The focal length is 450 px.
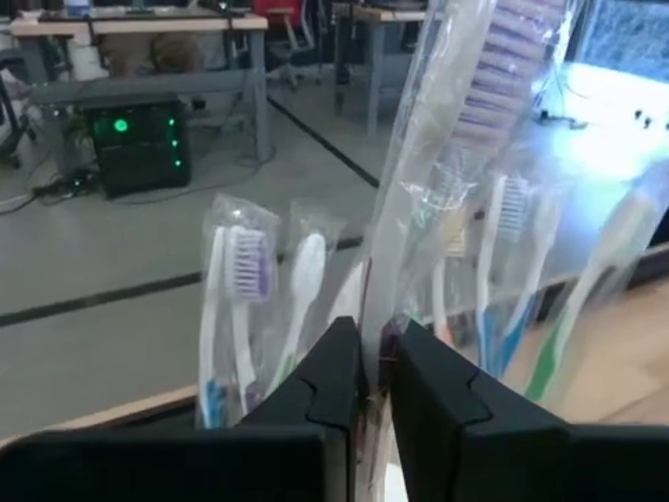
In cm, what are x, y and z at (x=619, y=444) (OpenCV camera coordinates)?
(2.2, 1.5, 3.5)

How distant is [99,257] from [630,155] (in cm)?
345.7

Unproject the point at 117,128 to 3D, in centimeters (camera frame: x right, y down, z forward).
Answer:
(-123.3, -69.4, 255.5)

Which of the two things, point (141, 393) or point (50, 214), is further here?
point (50, 214)

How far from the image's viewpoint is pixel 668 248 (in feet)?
1.59

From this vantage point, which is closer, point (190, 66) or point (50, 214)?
point (50, 214)

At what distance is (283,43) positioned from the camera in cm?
440.1

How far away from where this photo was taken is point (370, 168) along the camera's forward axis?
121.99 inches

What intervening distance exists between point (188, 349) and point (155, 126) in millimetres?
1583

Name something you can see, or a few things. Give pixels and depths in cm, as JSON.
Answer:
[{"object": "handle", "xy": [375, 335], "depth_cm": 9.2}]

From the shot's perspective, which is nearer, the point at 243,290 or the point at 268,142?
the point at 243,290

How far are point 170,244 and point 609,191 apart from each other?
2483mm

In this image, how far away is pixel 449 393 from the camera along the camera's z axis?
6.7cm

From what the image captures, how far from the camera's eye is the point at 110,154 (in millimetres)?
2593

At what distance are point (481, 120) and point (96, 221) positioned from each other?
2.69 metres

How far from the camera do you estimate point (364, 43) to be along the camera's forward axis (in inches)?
146.84

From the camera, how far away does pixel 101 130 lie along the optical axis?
8.265ft

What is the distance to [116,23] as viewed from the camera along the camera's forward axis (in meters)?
2.44
